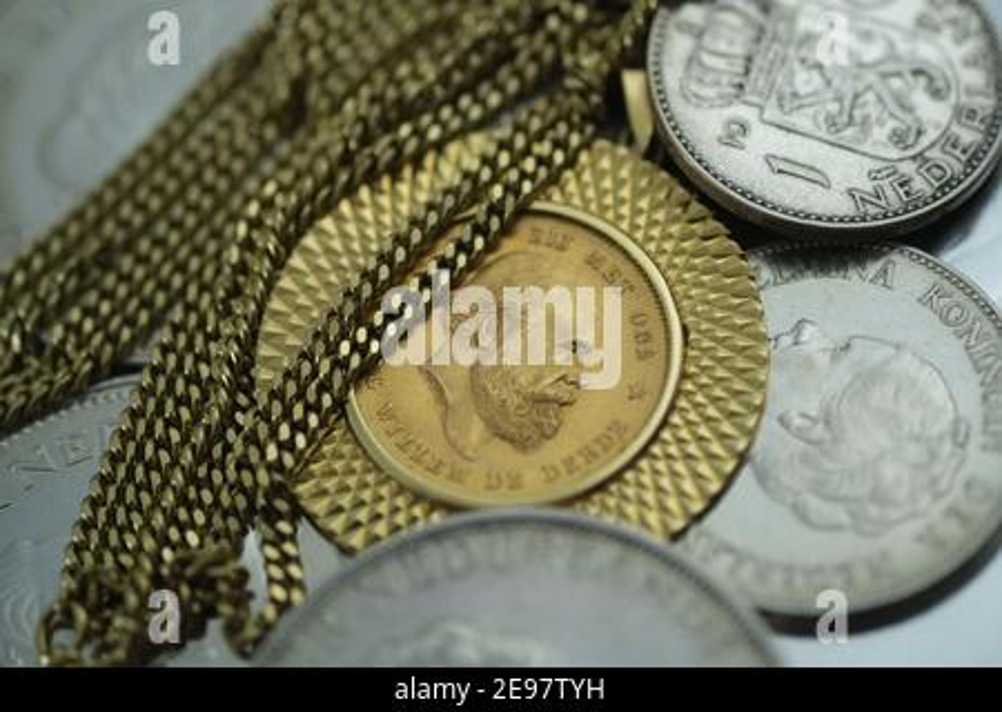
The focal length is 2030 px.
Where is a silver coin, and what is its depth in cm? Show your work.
Location: (517, 604)
Edge pixels: (277, 630), (749, 617)
Apparent span = sqrt((749 - 277)^2 + (630 - 617)^2) = 472 px
Physical span: about 2.9 cm
Distance = focal length * physical span / apparent span = 2030 * 2.9 / 472 = 12.5 cm
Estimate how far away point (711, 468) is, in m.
0.130
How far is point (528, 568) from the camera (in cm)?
12.5
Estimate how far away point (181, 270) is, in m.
0.144
